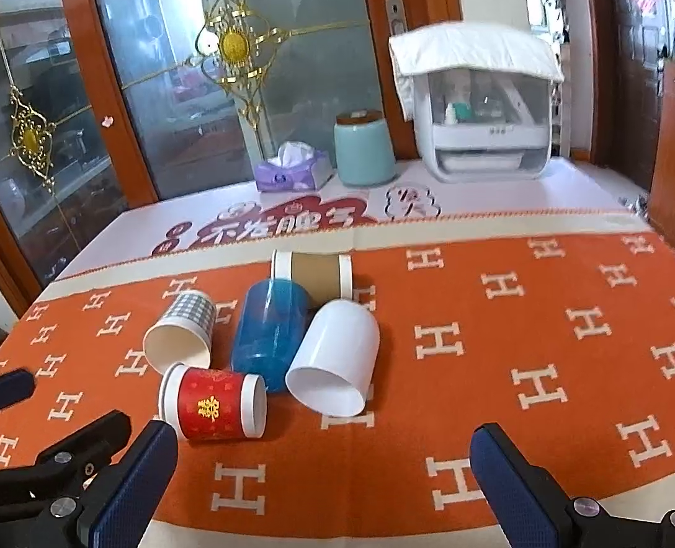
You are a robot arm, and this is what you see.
the brown cup at (315, 271) range from camera (cm) = 40.5
the teal canister at (362, 147) range from camera (cm) = 68.4
sensor-to-white covered cabinet at (481, 105) distance (cm) = 62.3
camera-nearest of the purple tissue box at (293, 172) and the white cup at (335, 358) = white cup
camera-nearest of the blue translucent cup at (270, 333) and the surface at (5, 268) = blue translucent cup at (270, 333)
the checked paper cup at (182, 330) z distance from camera (cm) = 35.4
the orange cloth at (523, 346) depth beyond the gold sign at (214, 403) (cm) = 6.7
